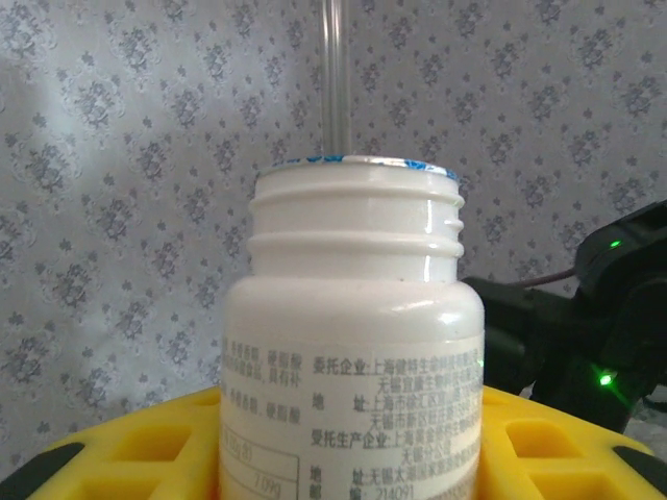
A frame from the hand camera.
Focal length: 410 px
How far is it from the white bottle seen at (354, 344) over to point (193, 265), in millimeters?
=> approx 572 mm
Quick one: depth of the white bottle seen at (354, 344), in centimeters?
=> It's 5.0 cm away.
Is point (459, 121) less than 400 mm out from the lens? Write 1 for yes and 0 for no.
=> 0
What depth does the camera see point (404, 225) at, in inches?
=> Roughly 2.3 in from the viewpoint.
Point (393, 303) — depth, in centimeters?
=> The camera is 5.2 cm from point (393, 303).
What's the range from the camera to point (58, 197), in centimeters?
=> I'd estimate 43.5 cm.
